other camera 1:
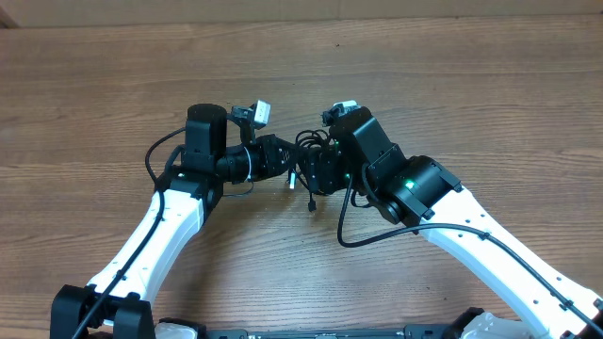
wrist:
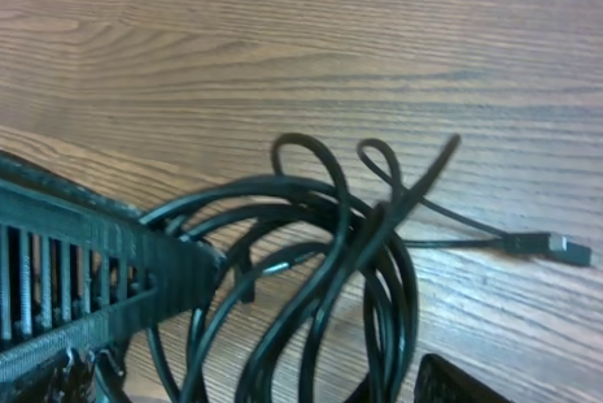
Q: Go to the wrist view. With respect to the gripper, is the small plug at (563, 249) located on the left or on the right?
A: right
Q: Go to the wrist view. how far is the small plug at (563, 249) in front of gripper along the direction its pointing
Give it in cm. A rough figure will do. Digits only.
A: 15
